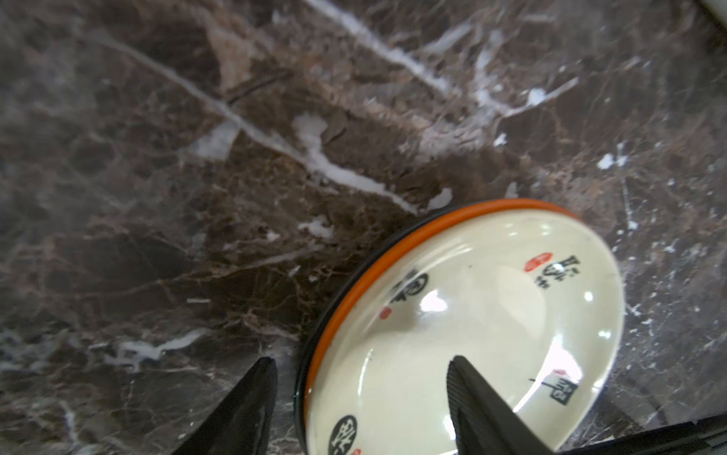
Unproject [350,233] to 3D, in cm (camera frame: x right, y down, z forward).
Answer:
(-0.4, 0.2, 10.2)

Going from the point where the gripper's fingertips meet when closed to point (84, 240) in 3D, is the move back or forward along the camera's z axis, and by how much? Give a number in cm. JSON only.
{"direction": "back", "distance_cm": 1.8}

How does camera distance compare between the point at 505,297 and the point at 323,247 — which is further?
the point at 505,297

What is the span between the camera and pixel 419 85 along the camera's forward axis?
0.306 ft

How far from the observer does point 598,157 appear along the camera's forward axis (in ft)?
0.43

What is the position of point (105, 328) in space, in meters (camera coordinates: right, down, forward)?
(-0.085, 0.032, 0.085)

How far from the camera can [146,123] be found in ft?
0.24

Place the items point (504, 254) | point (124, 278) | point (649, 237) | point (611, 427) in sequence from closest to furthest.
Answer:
point (124, 278)
point (504, 254)
point (649, 237)
point (611, 427)

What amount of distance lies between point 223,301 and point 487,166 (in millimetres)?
120

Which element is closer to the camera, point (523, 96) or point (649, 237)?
point (523, 96)

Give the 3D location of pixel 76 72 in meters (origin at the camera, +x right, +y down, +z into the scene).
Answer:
(-0.073, -0.037, 0.065)

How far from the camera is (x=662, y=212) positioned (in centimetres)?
16.5

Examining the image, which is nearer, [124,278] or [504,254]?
[124,278]

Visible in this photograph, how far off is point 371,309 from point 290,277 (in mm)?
34

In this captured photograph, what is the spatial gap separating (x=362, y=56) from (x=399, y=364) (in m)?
0.12

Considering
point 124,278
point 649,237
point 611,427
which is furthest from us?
point 611,427

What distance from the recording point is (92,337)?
8.5 centimetres

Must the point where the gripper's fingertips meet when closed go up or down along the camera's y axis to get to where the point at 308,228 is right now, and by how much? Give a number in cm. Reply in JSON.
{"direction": "up", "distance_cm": 5.1}

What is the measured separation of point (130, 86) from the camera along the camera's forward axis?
0.228 ft

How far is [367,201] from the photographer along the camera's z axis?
3.95 inches

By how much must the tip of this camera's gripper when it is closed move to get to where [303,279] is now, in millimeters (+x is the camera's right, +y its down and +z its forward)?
(-22, -31, 8)

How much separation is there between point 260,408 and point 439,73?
123 millimetres

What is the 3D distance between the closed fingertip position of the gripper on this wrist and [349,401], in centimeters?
2.1

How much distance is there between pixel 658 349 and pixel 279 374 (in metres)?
0.33

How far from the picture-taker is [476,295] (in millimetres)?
117

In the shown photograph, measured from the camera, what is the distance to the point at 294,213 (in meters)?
0.09

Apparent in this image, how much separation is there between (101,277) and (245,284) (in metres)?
0.04
